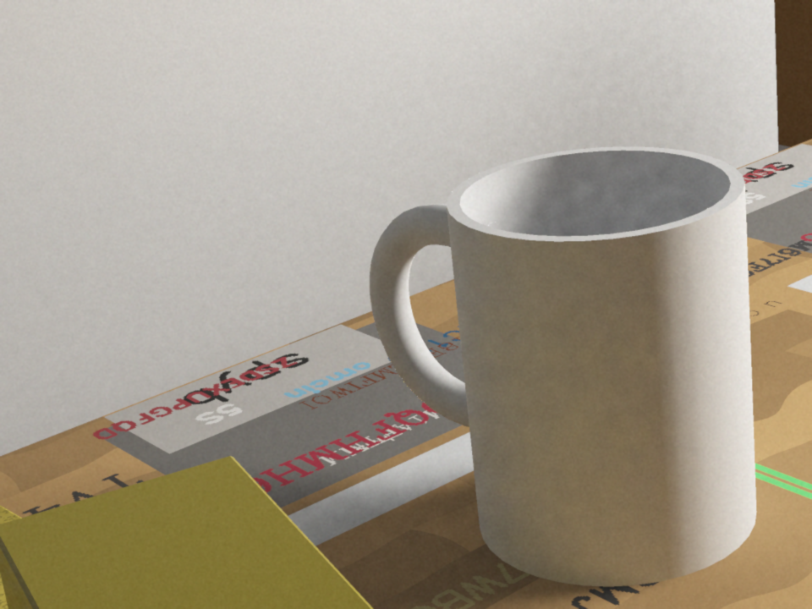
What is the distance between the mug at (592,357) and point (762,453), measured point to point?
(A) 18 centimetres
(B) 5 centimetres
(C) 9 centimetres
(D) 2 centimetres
C
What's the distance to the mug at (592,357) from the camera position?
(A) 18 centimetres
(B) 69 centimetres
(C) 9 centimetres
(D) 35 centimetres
D
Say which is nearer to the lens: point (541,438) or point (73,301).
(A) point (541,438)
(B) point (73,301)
A
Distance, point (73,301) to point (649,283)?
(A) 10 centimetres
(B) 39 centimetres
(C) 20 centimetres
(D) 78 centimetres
B
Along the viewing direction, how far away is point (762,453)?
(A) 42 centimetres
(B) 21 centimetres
A
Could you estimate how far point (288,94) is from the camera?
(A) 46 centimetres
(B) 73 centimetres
B
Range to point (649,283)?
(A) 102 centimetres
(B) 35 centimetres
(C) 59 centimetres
B
